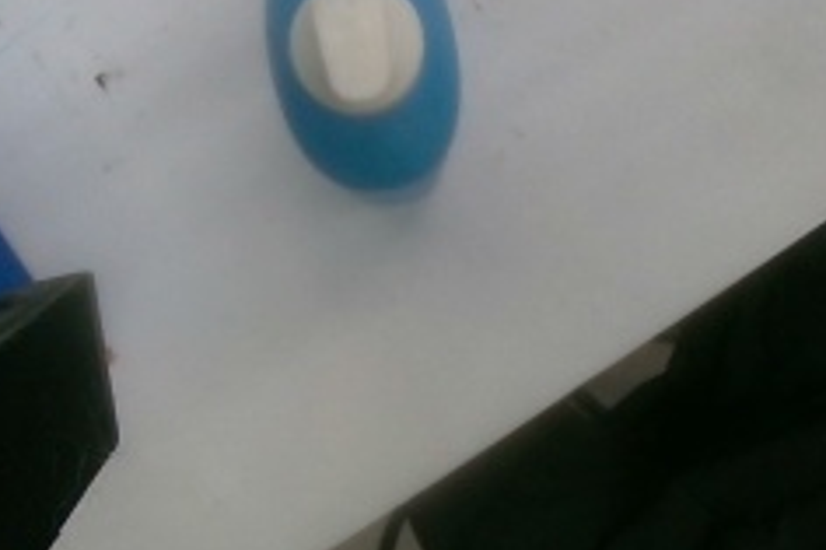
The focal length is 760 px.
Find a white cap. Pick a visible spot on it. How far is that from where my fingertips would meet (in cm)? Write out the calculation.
Where the fingertips would meet: pixel (471, 324), depth ≈ 11.4 cm
White cap: pixel (358, 36), depth ≈ 17.9 cm
Forward = object depth − fingertip depth = 17.9 − 11.4 = 6.5 cm
Right of the fingertips ≈ -2.1 cm
Down from the fingertips ≈ -6.3 cm
Distance = √(forward² + right² + down²) = √(6.5² + (-2.1)² + (-6.3)²) = 9.3 cm
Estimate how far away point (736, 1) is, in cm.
36.5
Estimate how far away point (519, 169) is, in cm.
37.3
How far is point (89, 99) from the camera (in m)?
0.370
